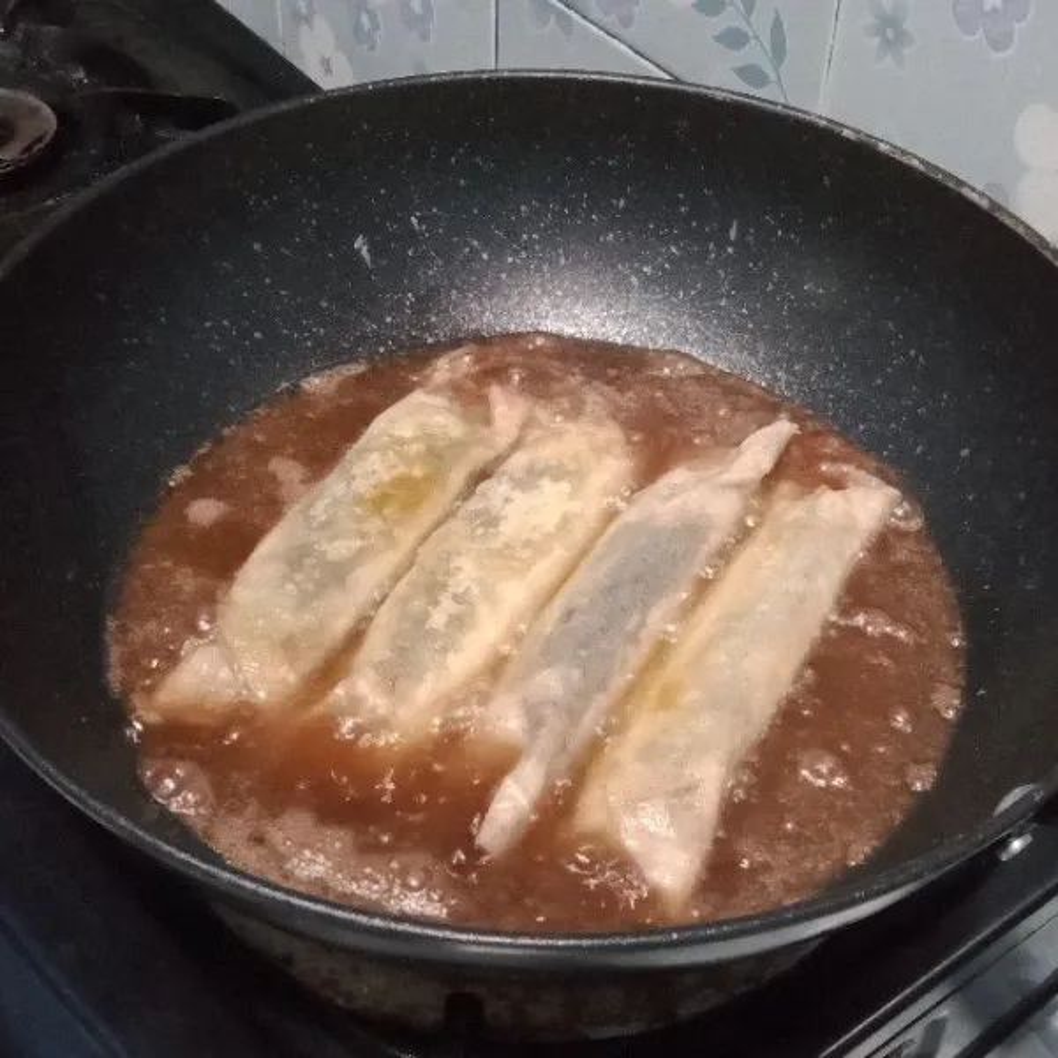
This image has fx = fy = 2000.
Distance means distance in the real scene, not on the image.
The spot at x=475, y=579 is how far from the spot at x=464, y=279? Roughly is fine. ~5 in
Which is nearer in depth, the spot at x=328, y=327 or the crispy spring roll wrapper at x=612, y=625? the crispy spring roll wrapper at x=612, y=625
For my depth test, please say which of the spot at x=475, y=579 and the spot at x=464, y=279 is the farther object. the spot at x=464, y=279
